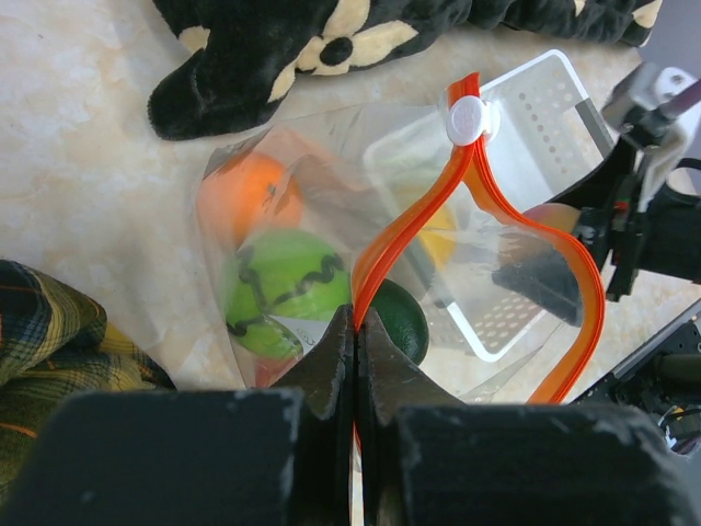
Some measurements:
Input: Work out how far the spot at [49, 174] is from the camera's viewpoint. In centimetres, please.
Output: approx. 32.5 cm
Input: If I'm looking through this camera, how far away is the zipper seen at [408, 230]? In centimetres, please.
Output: approx. 13.1 cm
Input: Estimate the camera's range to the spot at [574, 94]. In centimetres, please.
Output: approx. 46.9 cm
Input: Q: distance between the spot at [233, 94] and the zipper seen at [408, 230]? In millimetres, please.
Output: approx. 248 mm
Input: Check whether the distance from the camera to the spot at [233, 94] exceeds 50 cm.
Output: no
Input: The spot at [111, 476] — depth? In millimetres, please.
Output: approx. 30 mm
